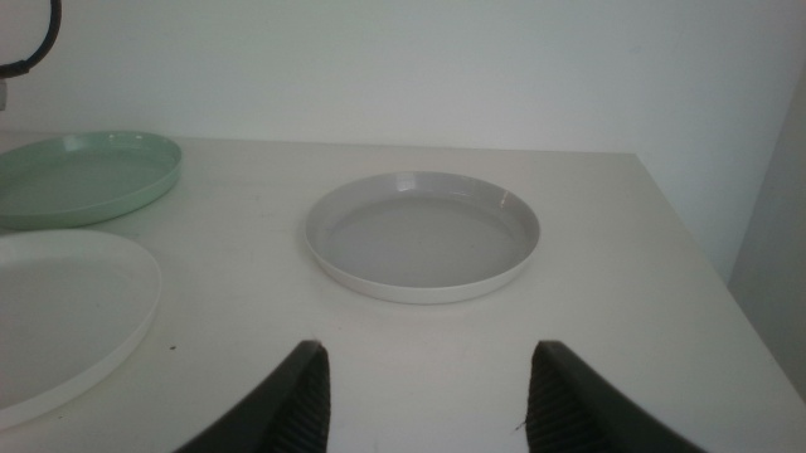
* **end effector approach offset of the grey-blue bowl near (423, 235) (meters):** 0.339
